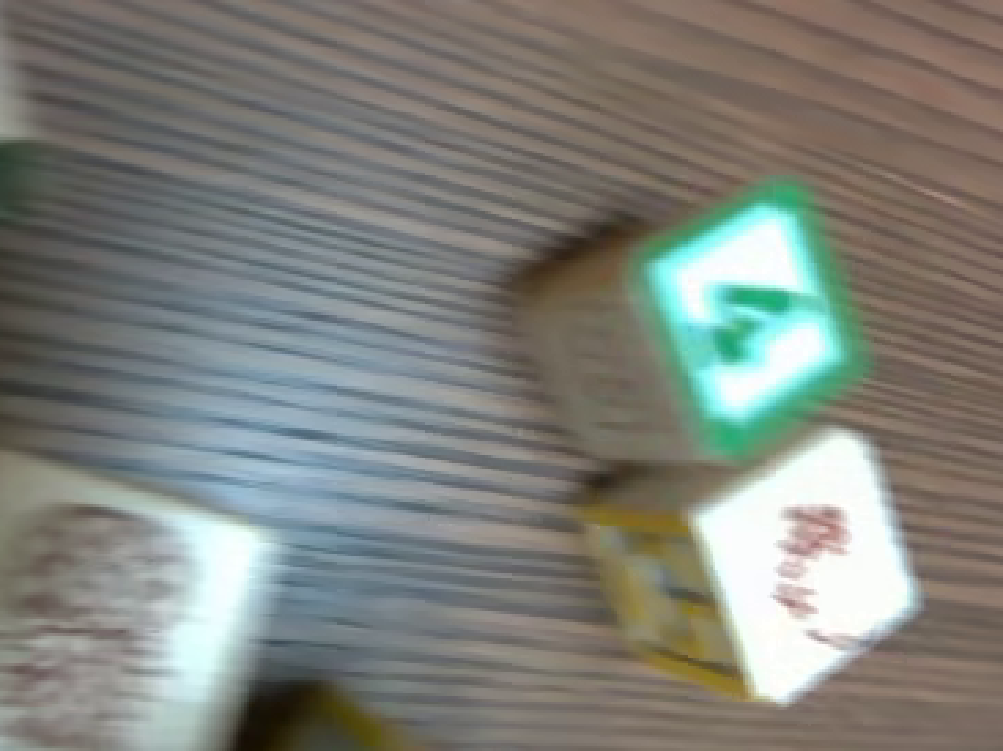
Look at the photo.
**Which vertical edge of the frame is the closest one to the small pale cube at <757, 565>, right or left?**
right

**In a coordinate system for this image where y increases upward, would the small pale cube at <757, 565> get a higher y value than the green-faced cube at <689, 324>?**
no

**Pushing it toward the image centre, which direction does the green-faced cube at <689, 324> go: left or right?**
left

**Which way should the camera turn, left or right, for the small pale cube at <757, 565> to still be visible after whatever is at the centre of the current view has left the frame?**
right

